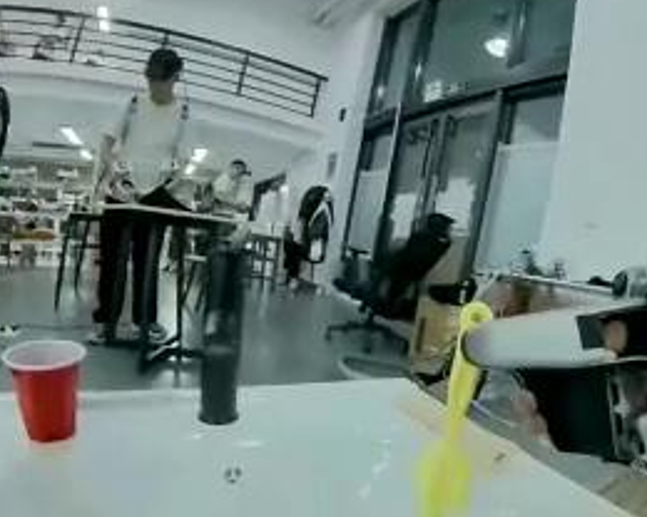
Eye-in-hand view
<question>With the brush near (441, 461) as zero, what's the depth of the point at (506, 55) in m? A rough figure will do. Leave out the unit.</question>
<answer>3.3</answer>
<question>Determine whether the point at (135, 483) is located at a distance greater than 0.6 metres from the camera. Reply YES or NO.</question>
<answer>NO.</answer>
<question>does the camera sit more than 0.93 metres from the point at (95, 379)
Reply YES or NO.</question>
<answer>YES.</answer>
